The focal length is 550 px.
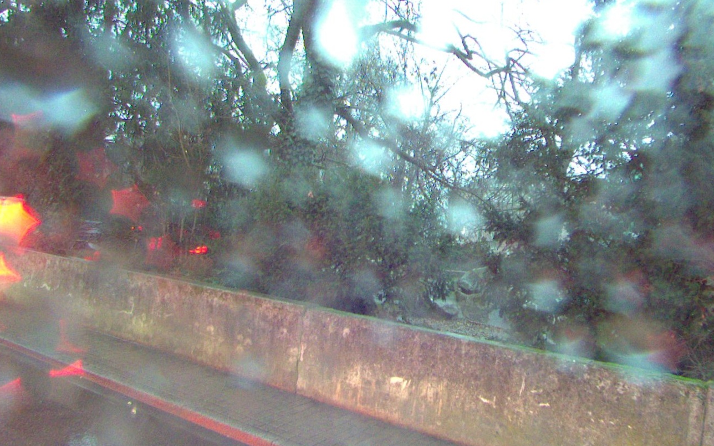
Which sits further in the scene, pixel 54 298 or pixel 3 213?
pixel 3 213

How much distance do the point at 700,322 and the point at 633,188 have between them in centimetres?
138

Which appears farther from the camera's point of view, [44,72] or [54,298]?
[44,72]

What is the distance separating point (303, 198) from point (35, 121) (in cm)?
555

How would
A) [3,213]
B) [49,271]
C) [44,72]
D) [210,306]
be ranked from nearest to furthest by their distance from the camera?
1. [210,306]
2. [49,271]
3. [44,72]
4. [3,213]

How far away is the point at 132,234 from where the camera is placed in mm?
8773

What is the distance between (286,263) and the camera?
6.60 m

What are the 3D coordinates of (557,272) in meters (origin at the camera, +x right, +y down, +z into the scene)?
(2.16, 0.51, 5.73)

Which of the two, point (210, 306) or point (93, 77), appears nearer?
point (210, 306)

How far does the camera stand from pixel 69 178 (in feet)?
31.1

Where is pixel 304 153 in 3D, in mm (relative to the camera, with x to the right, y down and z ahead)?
(-734, -946, 7968)

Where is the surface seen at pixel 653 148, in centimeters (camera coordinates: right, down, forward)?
(313, -75, 565)

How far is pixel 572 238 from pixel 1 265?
316 inches

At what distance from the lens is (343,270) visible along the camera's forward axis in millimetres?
6501

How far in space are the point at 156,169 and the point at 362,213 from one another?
397 cm

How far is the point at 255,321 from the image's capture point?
5.41m

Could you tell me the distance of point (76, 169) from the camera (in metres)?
9.61

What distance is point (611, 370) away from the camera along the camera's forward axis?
17.6 feet

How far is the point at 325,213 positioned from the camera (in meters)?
6.26

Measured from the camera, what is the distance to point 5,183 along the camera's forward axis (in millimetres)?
13250

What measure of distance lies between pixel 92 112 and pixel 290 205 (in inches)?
154

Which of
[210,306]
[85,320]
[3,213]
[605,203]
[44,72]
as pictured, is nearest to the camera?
[210,306]

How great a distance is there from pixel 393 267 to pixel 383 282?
35 centimetres
